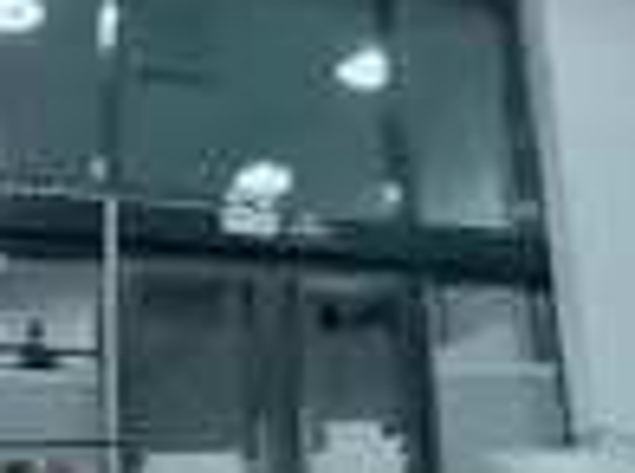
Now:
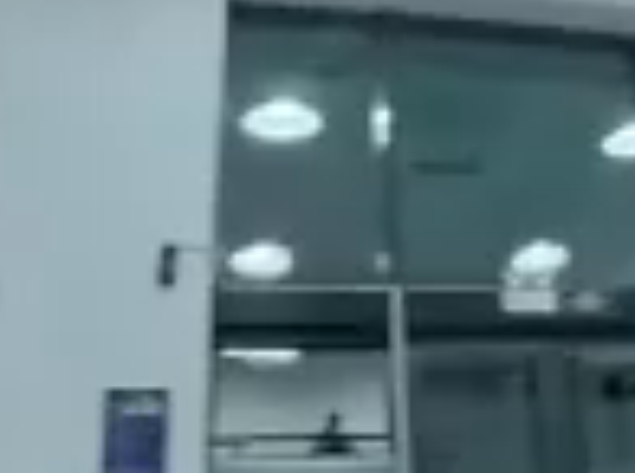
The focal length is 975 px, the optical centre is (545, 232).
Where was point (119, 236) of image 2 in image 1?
out of view
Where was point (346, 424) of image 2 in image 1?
[51, 337]
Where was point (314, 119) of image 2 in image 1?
[37, 11]
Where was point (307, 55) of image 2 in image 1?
out of view
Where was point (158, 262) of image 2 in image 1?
out of view
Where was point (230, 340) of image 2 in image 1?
out of view
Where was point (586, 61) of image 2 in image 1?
out of view
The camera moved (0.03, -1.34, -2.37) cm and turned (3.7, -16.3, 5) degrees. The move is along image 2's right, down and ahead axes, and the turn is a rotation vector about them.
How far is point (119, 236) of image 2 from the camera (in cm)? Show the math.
Same point in image 1: out of view, so can't triangulate
Estimated depth ~ 464.6 cm
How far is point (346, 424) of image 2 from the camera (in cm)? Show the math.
Same point in image 1: (51, 337)
Lens distortion: too large to triangulate
Estimated depth ~ 471.3 cm
